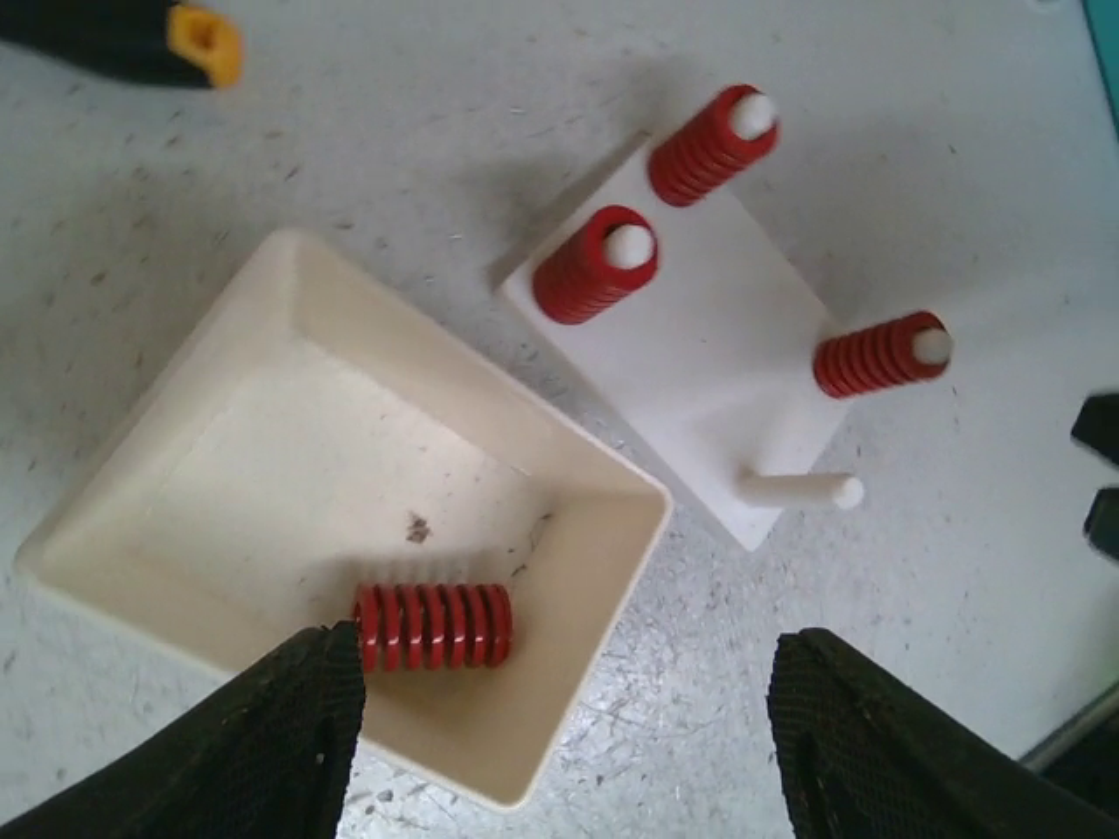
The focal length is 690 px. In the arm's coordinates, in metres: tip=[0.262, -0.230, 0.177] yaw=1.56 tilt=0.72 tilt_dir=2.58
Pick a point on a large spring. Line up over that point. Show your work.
Large spring: at (736, 130)
Spot straight below the gripper: (396, 587)
Gap right in the image ≈ 0.111 m
Gap up in the image ≈ 0.166 m
Image right, in the arm's axes = (cos(yaw), sin(yaw)) = (cos(1.56), sin(1.56)) = (0.011, 1.000)
Image up, in the arm's axes = (-sin(yaw), cos(yaw)) = (-1.000, 0.011)
Move = gap right × image right + gap up × image up = 0.111 × (0.011, 1.000) + 0.166 × (-1.000, 0.011) = (-0.165, 0.113) m
New position = tip + move = (0.262, -0.230) + (-0.165, 0.113) = (0.097, -0.117) m
Distance to move = √((-0.165)² + 0.113²) = 0.200 m
Lined up before the move (within 0.02 m)? 0.200 ≥ 0.02, so no
